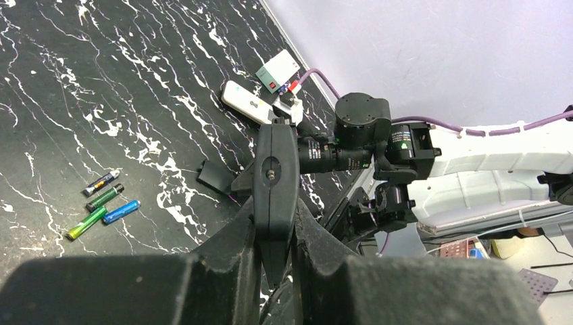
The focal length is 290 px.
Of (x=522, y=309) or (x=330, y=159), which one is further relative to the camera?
(x=330, y=159)

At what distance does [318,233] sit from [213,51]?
53.7cm

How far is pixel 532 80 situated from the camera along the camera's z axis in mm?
599

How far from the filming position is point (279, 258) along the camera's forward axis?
0.099m

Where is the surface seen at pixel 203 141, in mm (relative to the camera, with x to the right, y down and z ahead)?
(-122, -38, 460)

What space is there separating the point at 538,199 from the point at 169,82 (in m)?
0.599

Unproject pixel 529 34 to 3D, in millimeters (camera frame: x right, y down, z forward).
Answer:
(488, -257, 567)

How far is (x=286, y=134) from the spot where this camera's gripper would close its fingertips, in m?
0.064

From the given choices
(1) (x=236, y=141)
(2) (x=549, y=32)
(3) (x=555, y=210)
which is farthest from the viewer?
(3) (x=555, y=210)

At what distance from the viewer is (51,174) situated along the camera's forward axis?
30.9 cm

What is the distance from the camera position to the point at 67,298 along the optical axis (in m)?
0.031

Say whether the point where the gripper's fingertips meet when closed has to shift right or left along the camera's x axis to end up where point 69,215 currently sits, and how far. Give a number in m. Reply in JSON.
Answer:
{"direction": "left", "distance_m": 0.222}

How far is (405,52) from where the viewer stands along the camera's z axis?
69.3 cm

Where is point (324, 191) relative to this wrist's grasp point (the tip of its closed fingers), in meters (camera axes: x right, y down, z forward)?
(0.093, 0.038, 0.469)

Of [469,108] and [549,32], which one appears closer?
[549,32]

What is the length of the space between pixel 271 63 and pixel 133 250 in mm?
447

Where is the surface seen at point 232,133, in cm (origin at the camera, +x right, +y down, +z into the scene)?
(-8.5, -5.6, 50.8)

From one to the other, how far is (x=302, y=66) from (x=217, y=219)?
0.501 metres

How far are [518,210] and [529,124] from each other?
0.423 meters

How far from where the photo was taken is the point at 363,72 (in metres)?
0.765

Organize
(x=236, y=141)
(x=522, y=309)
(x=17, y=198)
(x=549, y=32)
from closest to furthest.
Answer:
(x=522, y=309)
(x=17, y=198)
(x=236, y=141)
(x=549, y=32)

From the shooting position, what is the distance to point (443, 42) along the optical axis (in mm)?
645

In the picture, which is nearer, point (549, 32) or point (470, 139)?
point (470, 139)

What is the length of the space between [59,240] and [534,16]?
83.6 cm

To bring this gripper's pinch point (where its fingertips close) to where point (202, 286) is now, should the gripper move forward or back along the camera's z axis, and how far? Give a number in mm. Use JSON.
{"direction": "back", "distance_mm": 107}

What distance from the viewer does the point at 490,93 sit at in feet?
2.116

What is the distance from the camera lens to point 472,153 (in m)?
0.388
